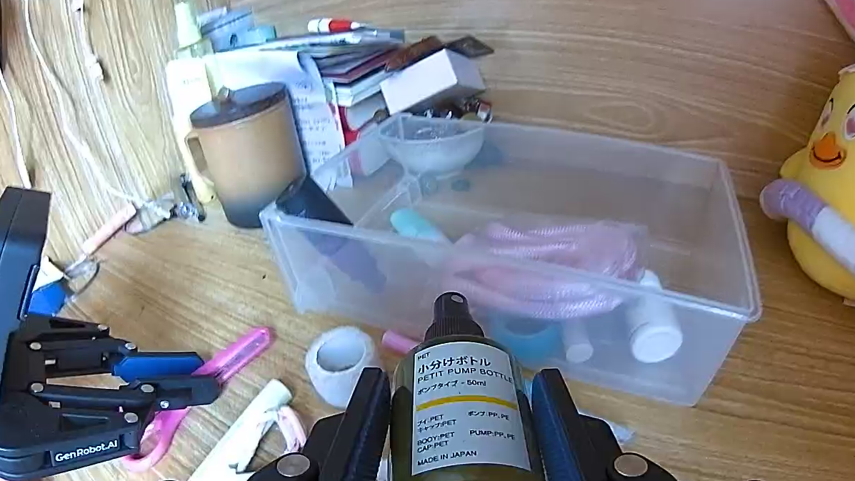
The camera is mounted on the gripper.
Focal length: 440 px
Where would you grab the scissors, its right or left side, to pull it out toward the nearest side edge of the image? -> left
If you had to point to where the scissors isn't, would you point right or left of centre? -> right
